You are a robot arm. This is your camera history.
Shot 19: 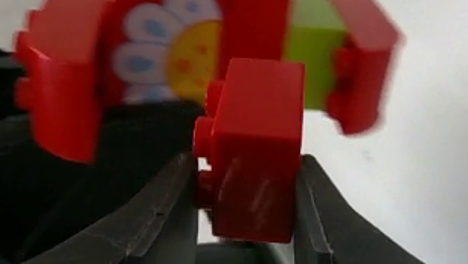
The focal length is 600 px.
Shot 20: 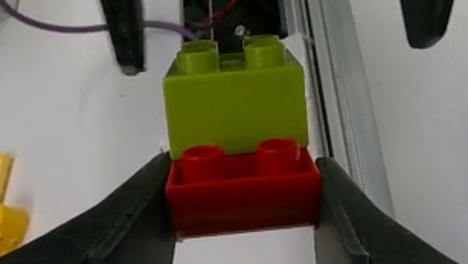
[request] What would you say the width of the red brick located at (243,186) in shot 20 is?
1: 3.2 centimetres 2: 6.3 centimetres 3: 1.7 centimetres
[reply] 3
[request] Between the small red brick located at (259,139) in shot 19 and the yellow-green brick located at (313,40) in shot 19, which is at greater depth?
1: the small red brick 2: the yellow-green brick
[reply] 2
